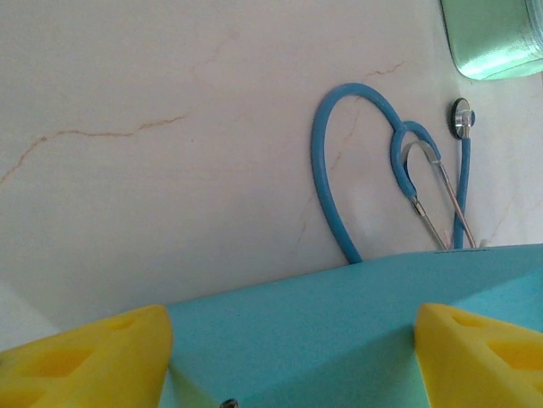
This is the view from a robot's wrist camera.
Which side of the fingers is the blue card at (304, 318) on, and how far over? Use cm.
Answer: right by 0.4 cm
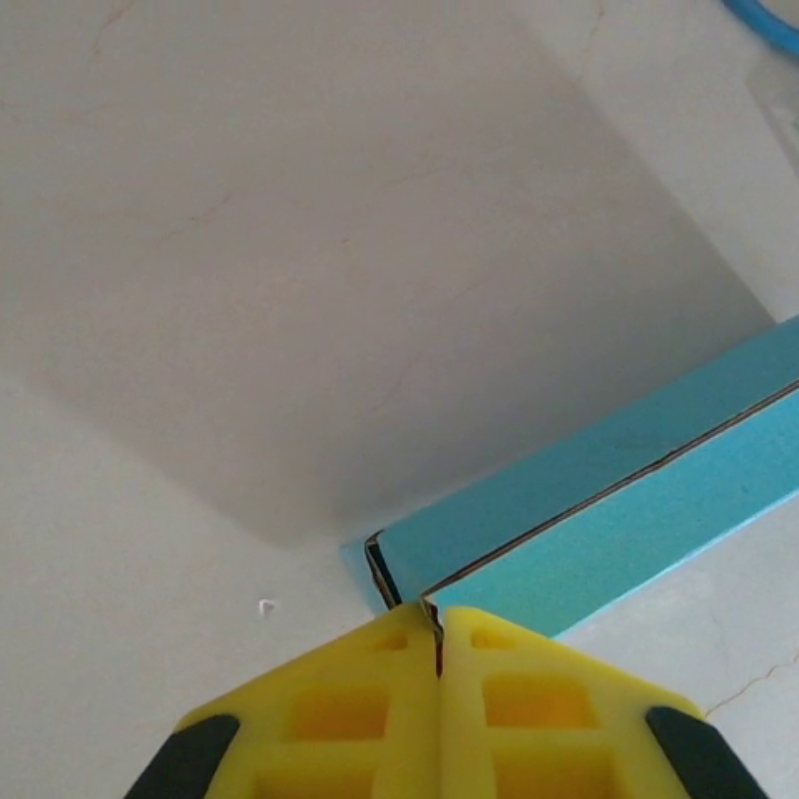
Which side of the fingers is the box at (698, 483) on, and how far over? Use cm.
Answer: right by 4.2 cm
